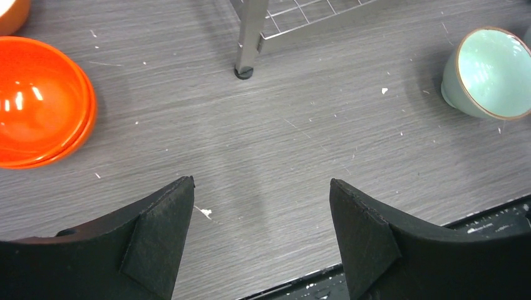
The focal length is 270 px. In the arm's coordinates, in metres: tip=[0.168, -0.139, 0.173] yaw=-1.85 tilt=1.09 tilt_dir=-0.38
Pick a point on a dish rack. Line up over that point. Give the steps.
Dish rack: at (279, 22)
Where the gripper would land: (236, 196)
Error right in the image ≈ 0.051 m
Error up in the image ≈ 0.225 m
Image right, in the arm's axes = (cos(yaw), sin(yaw)) = (cos(-1.85), sin(-1.85)) = (-0.276, -0.961)
Image up, in the arm's axes = (-sin(yaw), cos(yaw)) = (0.961, -0.276)
Move = error right × image right + error up × image up = 0.051 × (-0.276, -0.961) + 0.225 × (0.961, -0.276) = (0.202, -0.111) m
Goal = tip + move = (0.168, -0.139) + (0.202, -0.111) = (0.370, -0.250) m
Length of the move = √(0.202² + (-0.111)²) = 0.230 m
Lined up to begin with (within 0.02 m)? 0.230 ≥ 0.02, so no
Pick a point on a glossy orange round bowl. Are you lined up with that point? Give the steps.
Glossy orange round bowl: at (45, 95)
Where the gripper would land: (236, 196)
Error right in the image ≈ -0.185 m
Error up in the image ≈ 0.090 m
Image right, in the arm's axes = (cos(yaw), sin(yaw)) = (cos(-1.85), sin(-1.85)) = (-0.276, -0.961)
Image up, in the arm's axes = (-sin(yaw), cos(yaw)) = (0.961, -0.276)
Move = error right × image right + error up × image up = -0.185 × (-0.276, -0.961) + 0.090 × (0.961, -0.276) = (0.138, 0.153) m
Goal = tip + move = (0.168, -0.139) + (0.138, 0.153) = (0.306, 0.014) m
Length of the move = √(0.138² + 0.153²) = 0.206 m
Lined up (within 0.02 m)? 0.206 ≥ 0.02, so no
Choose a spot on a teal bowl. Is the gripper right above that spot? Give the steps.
Teal bowl: at (485, 87)
Where the gripper would land: (236, 196)
Error right in the image ≈ 0.328 m
Error up in the image ≈ 0.145 m
Image right, in the arm's axes = (cos(yaw), sin(yaw)) = (cos(-1.85), sin(-1.85)) = (-0.276, -0.961)
Image up, in the arm's axes = (-sin(yaw), cos(yaw)) = (0.961, -0.276)
Move = error right × image right + error up × image up = 0.328 × (-0.276, -0.961) + 0.145 × (0.961, -0.276) = (0.049, -0.355) m
Goal = tip + move = (0.168, -0.139) + (0.049, -0.355) = (0.217, -0.494) m
Length of the move = √(0.049² + (-0.355)²) = 0.358 m
Lined up (within 0.02 m)? 0.358 ≥ 0.02, so no
